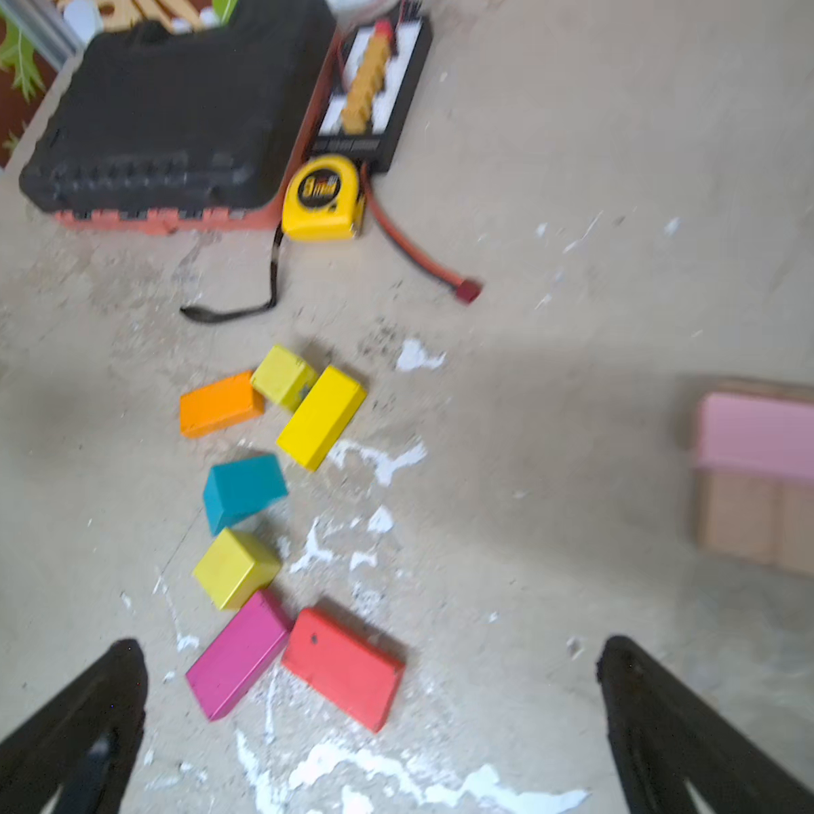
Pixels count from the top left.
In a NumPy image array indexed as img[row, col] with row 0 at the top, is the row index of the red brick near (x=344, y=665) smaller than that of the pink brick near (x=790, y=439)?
no
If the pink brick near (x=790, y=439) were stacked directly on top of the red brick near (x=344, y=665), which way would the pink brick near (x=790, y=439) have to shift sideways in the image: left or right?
left
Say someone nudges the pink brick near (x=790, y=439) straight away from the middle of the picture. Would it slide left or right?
right
